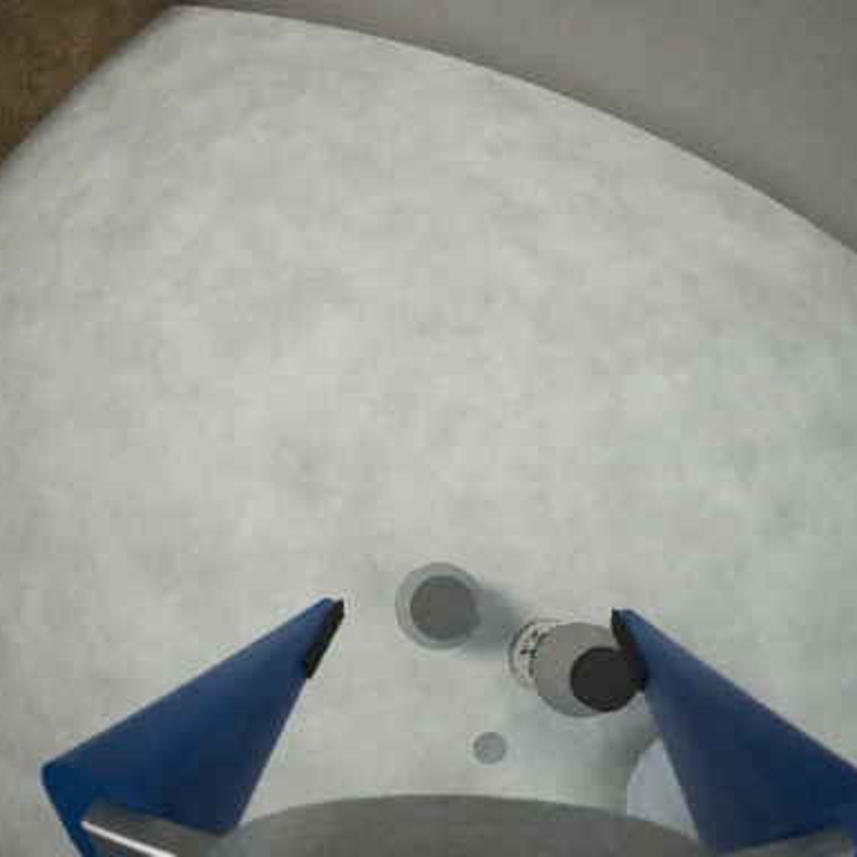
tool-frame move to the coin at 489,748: 0.005 m to the right / 0.174 m down / 0.147 m forward.
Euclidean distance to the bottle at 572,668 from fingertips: 0.122 m.
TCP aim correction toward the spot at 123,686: 0.240 m to the left / 0.142 m down.
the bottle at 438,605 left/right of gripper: Left.
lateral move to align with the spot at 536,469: 0.036 m to the right.
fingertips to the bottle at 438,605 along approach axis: 0.095 m.
